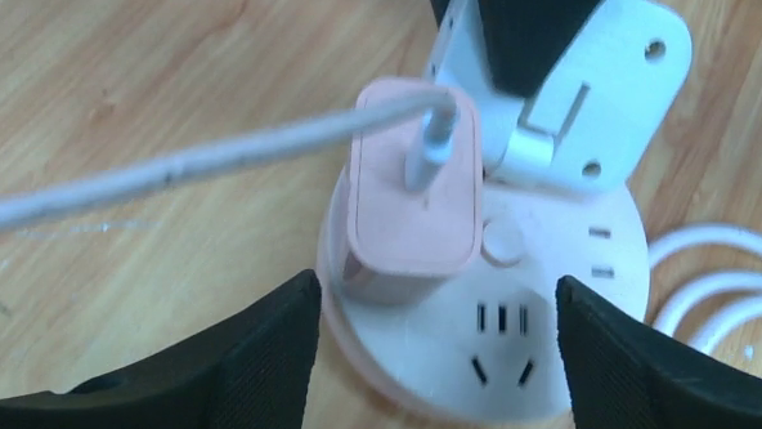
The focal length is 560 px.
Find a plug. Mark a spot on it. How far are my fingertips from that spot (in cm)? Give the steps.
Where the fingertips would meet: pixel (437, 286), depth ~ 14.9 cm
Plug: pixel (412, 223), depth ~ 10.9 cm
Ahead = object depth - fingertip depth = 10.9 - 14.9 = -4.0 cm
Right of the fingertips ~ -0.5 cm
Down from the fingertips ~ -1.7 cm
Total distance = sqrt(ahead**2 + right**2 + down**2) = sqrt((-4.0)**2 + (-0.5)**2 + (-1.7)**2) = 4.4 cm
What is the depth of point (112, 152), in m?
0.19
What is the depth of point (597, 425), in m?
0.11
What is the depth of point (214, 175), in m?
0.19
